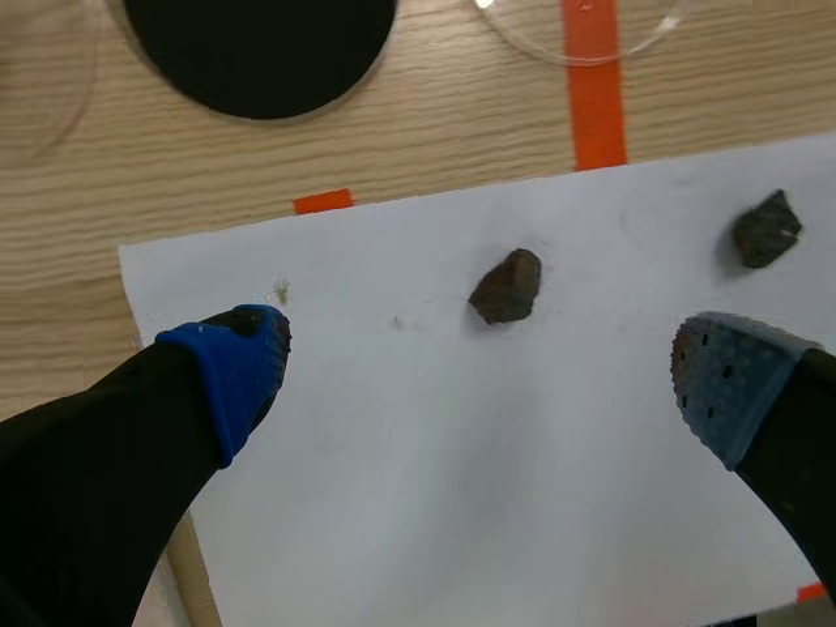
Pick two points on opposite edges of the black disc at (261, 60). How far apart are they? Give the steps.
Physical size ≈ 7.5 cm
Endpoints: (145, 60), (378, 60)
Apparent size = 378 - 145 = 233 px
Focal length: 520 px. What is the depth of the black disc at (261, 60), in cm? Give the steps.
Depth = focal length × physical size / apparent size = 520 × 7.5 / 233 = 16.7 cm
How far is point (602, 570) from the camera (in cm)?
23.1
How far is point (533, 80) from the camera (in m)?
0.18
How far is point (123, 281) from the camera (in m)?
0.18
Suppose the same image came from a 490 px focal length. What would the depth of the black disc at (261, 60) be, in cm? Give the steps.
Depth = focal length × physical size / apparent size = 490 × 7.5 / 233 = 15.8 cm
